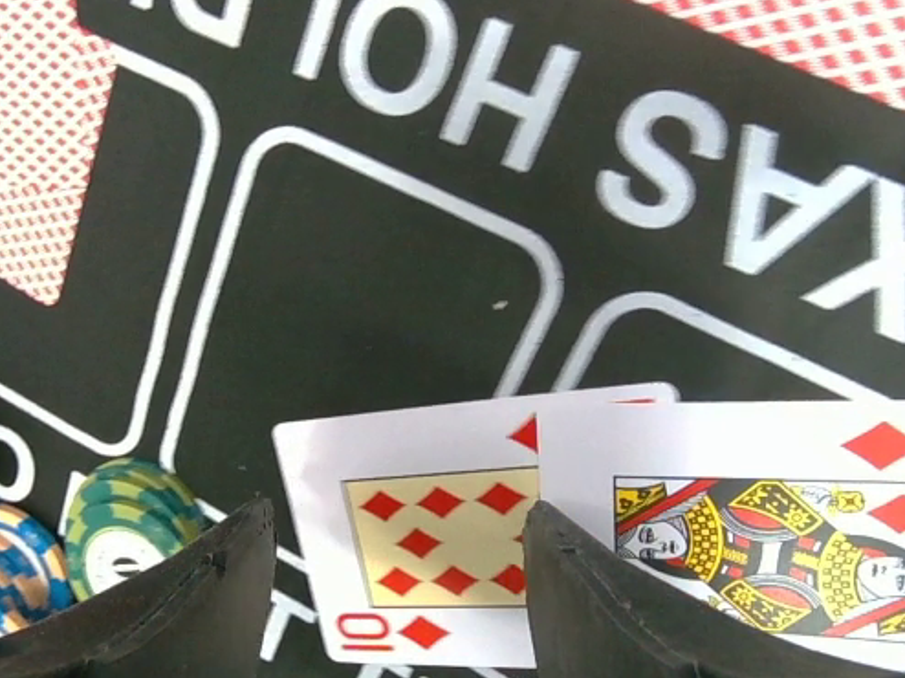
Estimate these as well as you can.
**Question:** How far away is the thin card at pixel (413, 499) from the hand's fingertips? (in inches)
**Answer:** 0.5 in

